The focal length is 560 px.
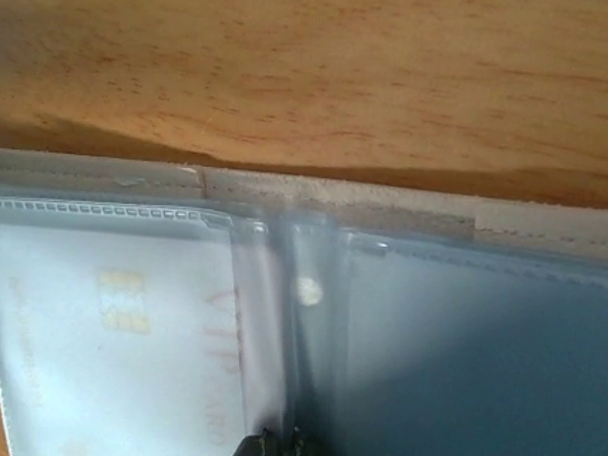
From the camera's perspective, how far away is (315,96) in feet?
0.26

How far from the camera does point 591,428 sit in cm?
6.8

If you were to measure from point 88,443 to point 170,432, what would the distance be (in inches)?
0.78

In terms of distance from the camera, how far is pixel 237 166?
0.09m

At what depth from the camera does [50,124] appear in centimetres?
10.6

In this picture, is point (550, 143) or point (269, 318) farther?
point (269, 318)

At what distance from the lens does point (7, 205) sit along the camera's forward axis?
0.10 metres

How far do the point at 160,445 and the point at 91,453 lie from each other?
17mm

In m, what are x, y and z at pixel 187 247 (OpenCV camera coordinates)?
(-0.018, 0.003, 0.088)

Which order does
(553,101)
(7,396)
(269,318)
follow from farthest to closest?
1. (7,396)
2. (269,318)
3. (553,101)

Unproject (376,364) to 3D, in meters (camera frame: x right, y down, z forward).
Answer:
(0.010, 0.020, 0.080)

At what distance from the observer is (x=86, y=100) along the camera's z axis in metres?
0.10

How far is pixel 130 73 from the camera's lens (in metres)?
0.09

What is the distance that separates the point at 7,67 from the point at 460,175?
89mm

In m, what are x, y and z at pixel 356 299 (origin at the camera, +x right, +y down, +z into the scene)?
(0.007, 0.010, 0.080)

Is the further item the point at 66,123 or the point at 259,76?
the point at 66,123

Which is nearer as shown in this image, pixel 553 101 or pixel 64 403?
pixel 553 101

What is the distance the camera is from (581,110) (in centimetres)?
6.4

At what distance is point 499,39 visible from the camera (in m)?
0.07

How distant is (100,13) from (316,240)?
5.3cm

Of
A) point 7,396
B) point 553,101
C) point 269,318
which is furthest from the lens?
point 7,396

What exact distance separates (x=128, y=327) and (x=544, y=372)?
65 millimetres

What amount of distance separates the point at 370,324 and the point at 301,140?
28 millimetres
